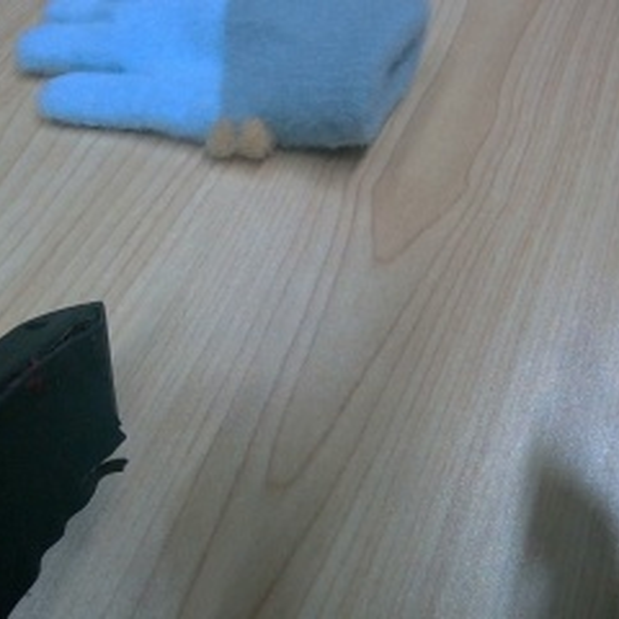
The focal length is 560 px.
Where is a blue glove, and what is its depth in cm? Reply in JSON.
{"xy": [238, 76], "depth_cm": 15.8}
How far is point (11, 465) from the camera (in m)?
0.065
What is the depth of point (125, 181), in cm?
15.6
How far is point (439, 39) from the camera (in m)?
0.183
